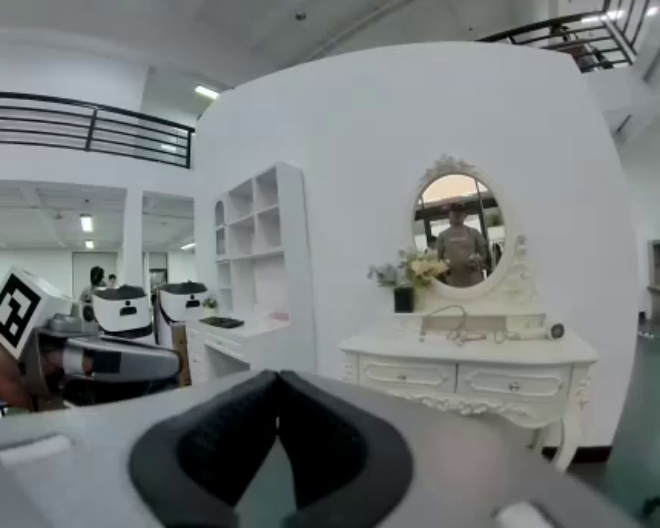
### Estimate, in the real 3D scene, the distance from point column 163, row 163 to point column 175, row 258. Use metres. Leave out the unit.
2.440

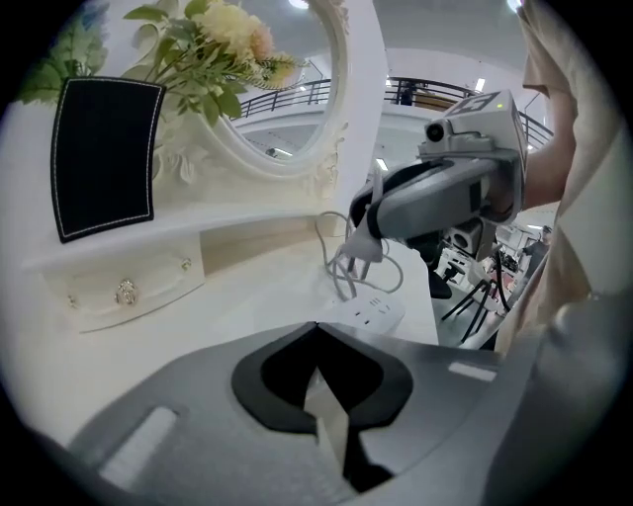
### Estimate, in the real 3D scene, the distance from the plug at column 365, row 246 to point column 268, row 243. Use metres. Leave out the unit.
0.279

